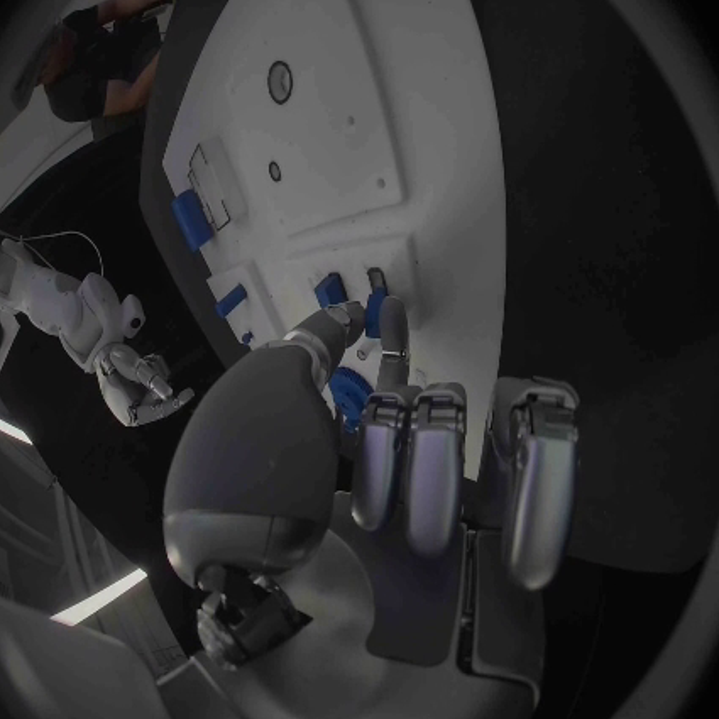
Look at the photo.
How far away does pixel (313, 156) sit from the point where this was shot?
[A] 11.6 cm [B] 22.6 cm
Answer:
A
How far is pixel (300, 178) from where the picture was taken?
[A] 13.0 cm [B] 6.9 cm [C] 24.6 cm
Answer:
A
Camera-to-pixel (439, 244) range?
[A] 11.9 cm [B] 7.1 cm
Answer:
A
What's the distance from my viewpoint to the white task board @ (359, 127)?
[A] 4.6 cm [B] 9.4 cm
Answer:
B
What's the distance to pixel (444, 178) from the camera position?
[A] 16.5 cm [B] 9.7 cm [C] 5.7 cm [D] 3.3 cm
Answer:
B
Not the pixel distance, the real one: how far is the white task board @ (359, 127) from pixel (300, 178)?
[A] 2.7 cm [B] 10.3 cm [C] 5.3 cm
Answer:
C
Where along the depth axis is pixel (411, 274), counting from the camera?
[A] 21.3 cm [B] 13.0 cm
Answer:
B
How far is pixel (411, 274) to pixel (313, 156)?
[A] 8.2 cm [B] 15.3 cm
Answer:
A
